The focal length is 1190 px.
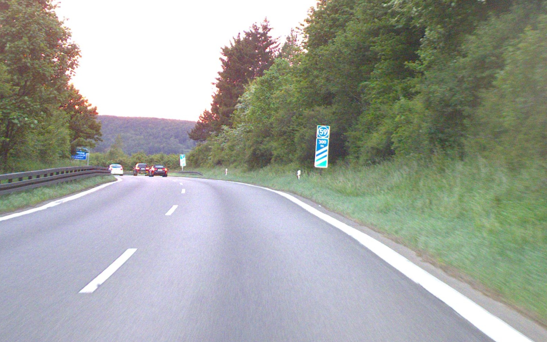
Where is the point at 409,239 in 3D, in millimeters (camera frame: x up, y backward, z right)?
(-1171, -20385, 2339)

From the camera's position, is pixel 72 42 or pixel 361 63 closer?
pixel 72 42

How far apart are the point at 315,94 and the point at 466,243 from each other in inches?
2377

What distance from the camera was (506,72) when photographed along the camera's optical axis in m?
35.5

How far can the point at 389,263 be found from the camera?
53.9 feet

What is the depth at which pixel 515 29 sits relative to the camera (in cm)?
3583

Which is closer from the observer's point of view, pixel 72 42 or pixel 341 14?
pixel 72 42

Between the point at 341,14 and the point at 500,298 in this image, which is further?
the point at 341,14

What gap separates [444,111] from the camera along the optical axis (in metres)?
38.3

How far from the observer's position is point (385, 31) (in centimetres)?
6131

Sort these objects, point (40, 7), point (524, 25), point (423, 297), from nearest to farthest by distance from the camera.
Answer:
1. point (423, 297)
2. point (524, 25)
3. point (40, 7)

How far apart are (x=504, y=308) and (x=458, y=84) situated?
25.6m

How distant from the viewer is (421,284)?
45.4ft

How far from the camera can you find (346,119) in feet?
226

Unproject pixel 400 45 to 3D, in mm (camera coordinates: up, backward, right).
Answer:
(5900, -56334, 6024)

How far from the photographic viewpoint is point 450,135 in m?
37.5

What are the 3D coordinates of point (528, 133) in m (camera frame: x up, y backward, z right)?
(0.92, -29.39, 6.33)

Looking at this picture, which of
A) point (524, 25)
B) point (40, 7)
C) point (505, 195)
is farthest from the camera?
point (40, 7)

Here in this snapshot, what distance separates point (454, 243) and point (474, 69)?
2031 centimetres

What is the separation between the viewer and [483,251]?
1576 centimetres

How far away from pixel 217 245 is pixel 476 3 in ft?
71.0

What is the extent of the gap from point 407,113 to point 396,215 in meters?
24.7

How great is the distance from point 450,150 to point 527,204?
548 inches
